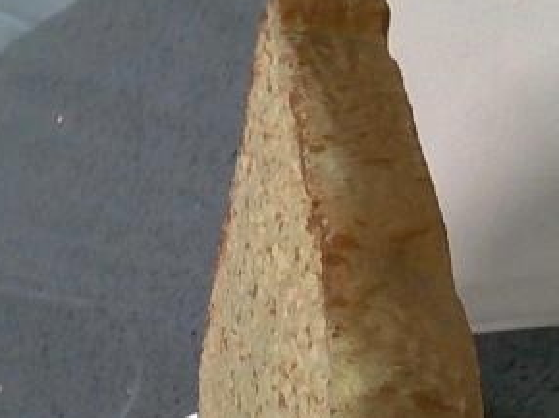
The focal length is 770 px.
Input: distance camera pixel (106,135)
a) 77.7 centimetres b) 50.1 centimetres c) 120.6 centimetres
Output: b
Input: Taking depth into account, what's the distance between pixel (118,247) and pixel (135,390)?
a) 9.1 centimetres b) 75.9 centimetres c) 18.4 centimetres d) 37.4 centimetres
Output: a
Input: Guess how far pixel (135,390) is from the lens.
a) 40.8 centimetres b) 150.8 centimetres c) 21.2 centimetres d) 78.4 centimetres
Output: a
Input: What is the Euclidean distance between pixel (292,357) and pixel (367,305)?
Output: 2.1 centimetres
Input: Which is at a greater distance from the camera, pixel (496,124) or pixel (292,357)?
a) pixel (292,357) b) pixel (496,124)
Output: b
